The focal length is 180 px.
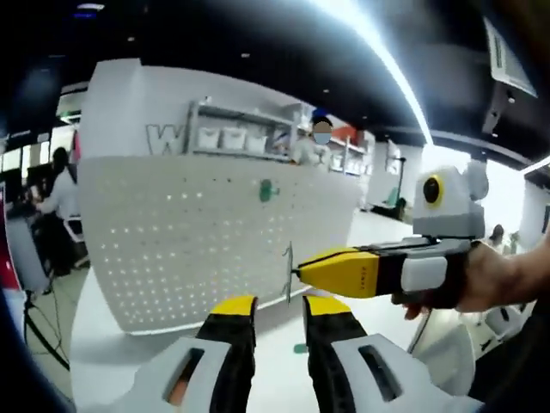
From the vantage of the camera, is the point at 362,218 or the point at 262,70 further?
the point at 262,70

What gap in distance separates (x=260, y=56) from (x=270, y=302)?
283.1 cm

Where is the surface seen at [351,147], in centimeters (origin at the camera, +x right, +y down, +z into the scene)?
(167.0, -141.3, 371.3)

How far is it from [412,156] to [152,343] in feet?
19.549

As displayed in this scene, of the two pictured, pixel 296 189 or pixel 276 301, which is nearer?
pixel 296 189

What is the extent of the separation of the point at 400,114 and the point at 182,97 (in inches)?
169.32

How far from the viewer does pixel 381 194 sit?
4.505 meters

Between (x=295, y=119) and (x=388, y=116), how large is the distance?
2520 mm

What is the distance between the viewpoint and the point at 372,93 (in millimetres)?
2551

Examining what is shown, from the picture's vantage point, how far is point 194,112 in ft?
5.620

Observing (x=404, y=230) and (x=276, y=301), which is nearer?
(x=276, y=301)

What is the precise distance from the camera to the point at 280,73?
2.352m

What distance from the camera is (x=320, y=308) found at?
8.8 cm

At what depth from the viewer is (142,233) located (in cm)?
23.3

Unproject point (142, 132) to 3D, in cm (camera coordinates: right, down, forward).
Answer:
(-187.9, -107.3, 185.2)

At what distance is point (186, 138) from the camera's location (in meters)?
2.268

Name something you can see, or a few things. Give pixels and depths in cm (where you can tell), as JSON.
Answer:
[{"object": "white perforated mounting plate", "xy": [172, 250], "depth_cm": 27.2}, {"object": "white table", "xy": [103, 344]}, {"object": "thin metal wire", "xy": [289, 268]}]

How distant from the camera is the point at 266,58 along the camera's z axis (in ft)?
6.457
